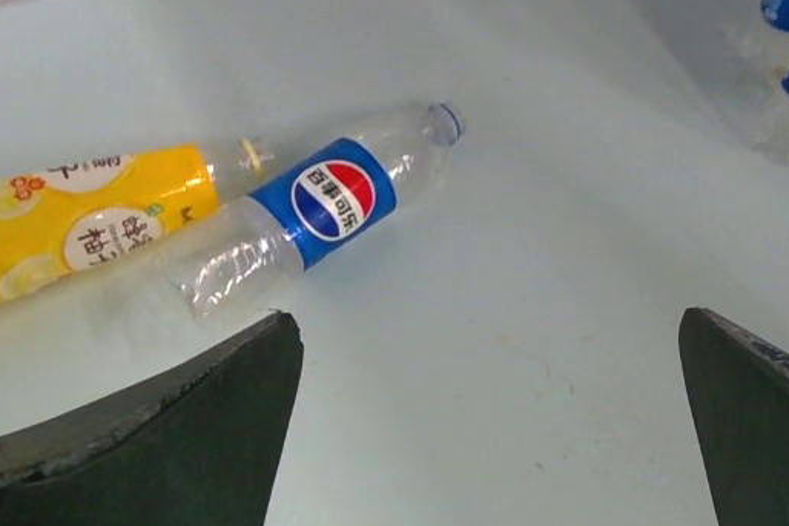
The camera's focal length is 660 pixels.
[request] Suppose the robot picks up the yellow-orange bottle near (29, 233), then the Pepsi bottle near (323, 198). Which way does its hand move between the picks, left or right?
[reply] Right
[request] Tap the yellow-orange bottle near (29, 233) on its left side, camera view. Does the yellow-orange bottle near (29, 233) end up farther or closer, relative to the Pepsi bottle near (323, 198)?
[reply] Closer
